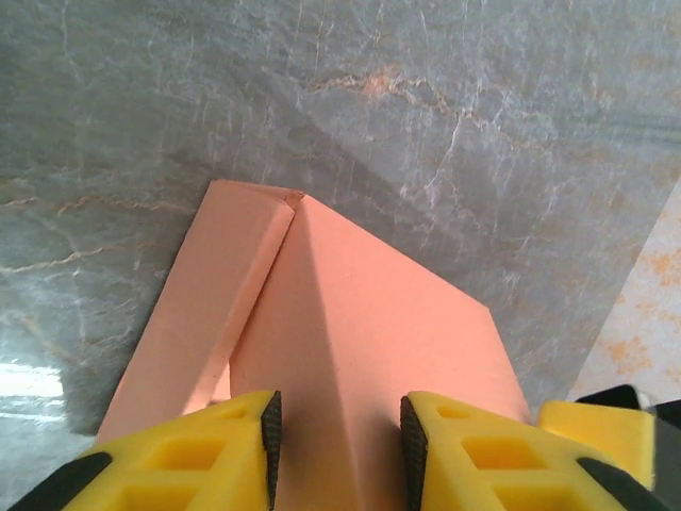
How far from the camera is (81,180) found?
112 millimetres

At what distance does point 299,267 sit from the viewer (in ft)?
0.35

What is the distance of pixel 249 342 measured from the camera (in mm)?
110

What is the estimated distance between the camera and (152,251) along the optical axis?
13.2 cm

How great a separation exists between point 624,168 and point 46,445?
0.48 metres

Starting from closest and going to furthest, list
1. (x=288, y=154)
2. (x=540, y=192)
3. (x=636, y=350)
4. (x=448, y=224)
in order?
(x=288, y=154) → (x=448, y=224) → (x=540, y=192) → (x=636, y=350)

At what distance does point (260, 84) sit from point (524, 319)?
12.49 inches

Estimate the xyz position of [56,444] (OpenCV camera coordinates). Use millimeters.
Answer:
(-89, 60, 132)

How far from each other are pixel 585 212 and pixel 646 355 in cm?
33.1

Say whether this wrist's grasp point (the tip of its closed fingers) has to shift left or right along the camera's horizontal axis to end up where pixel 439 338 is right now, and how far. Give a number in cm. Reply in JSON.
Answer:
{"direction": "right", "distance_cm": 3.7}

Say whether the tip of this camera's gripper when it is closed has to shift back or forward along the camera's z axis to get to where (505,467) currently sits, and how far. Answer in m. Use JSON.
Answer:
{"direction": "back", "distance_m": 0.024}

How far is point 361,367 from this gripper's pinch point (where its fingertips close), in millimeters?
11

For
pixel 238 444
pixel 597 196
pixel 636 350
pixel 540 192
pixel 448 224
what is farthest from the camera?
pixel 636 350

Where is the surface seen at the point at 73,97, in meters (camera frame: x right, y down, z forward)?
(-0.066, -0.040, 0.105)

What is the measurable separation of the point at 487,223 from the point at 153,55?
213mm

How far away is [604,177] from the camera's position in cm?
37.7

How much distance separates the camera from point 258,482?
7.4cm

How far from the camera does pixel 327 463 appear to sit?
81 mm

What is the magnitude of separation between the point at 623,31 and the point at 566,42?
0.285 feet

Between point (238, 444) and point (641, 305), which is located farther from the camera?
point (641, 305)

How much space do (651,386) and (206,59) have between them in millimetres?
671

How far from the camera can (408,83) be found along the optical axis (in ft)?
0.59

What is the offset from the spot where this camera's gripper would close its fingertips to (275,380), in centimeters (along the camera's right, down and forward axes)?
(-1.6, -0.5, 0.6)

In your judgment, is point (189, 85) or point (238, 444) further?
point (189, 85)

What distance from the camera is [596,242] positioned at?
42.5cm

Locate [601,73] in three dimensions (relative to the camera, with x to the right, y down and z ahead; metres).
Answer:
(0.194, -0.133, 0.301)

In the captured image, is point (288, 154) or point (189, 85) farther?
point (288, 154)
